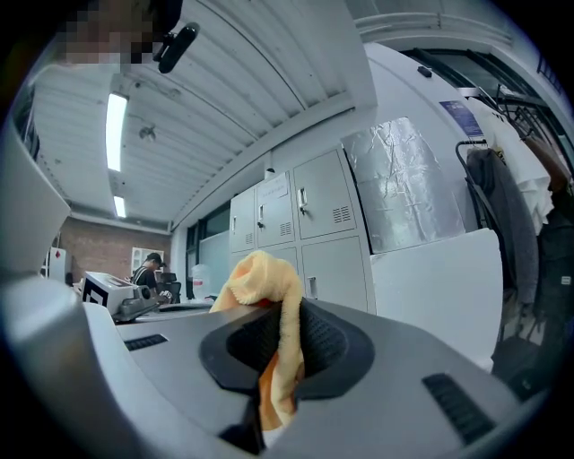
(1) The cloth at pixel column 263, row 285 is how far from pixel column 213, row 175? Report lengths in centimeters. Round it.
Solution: 272 cm.
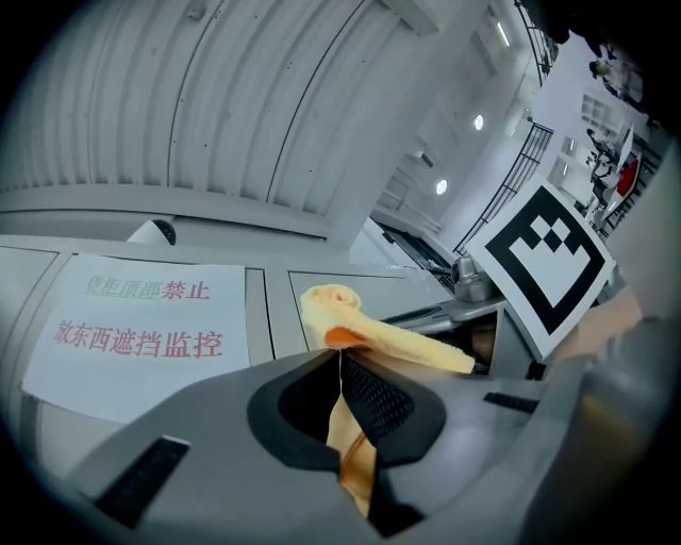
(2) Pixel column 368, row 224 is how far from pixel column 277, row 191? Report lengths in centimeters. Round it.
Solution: 157 cm.
